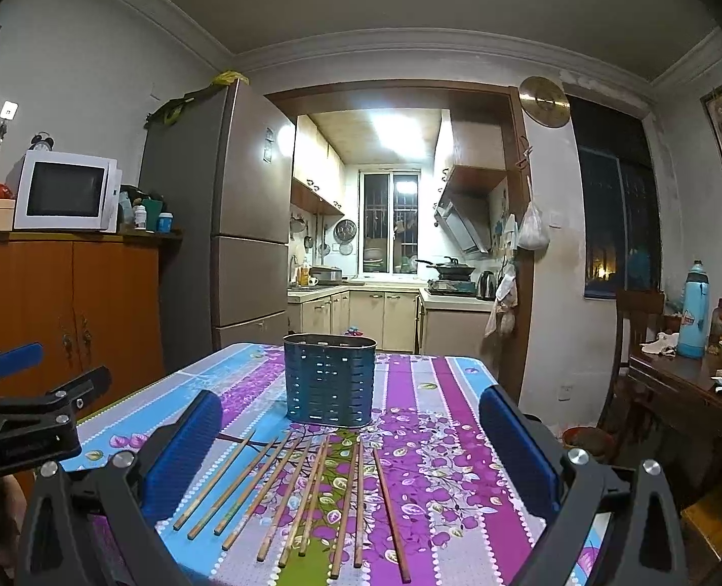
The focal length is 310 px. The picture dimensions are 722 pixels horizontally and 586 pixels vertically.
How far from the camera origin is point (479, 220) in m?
2.374

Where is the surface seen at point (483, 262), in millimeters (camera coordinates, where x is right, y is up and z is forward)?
(1061, 274, 2547)

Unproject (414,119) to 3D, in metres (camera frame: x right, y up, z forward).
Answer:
(0.488, 1.567, 2.453)

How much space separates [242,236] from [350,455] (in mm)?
1036

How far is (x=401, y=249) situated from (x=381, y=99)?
2361 millimetres

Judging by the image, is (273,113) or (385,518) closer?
(385,518)

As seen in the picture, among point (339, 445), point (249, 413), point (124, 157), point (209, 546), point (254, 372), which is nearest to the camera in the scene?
point (209, 546)

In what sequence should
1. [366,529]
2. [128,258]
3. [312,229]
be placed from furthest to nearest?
1. [312,229]
2. [128,258]
3. [366,529]

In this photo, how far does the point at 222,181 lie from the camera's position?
104.1 centimetres

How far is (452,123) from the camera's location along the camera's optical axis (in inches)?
69.63

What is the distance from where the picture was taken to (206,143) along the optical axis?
106.3cm

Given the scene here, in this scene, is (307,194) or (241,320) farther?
(307,194)

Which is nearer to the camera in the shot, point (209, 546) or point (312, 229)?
point (209, 546)

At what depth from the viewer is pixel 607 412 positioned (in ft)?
4.515

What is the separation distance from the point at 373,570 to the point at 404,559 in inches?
1.20

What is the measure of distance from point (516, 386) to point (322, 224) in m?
3.029

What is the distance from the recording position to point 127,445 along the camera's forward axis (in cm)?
32.7

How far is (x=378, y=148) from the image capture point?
3.232 meters

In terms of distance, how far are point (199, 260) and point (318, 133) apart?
6.982 feet

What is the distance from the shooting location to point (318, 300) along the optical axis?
7.794ft

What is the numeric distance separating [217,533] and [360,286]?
10.779 feet

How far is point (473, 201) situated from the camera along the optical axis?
2.381 meters

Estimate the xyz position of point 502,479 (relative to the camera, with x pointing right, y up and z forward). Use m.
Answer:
(0.187, -0.239, 0.319)
